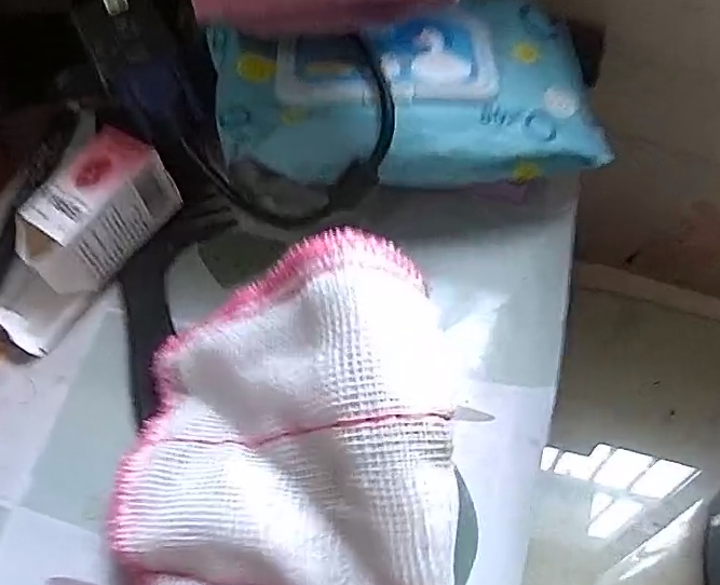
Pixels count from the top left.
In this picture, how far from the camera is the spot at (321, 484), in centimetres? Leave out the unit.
18.6
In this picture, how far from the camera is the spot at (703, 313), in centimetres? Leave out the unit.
43.9
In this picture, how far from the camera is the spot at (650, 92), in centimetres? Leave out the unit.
37.6
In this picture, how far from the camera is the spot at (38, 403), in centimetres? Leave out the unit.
26.3
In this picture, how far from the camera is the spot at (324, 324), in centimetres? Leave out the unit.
18.8
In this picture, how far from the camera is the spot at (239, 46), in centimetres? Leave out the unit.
29.9
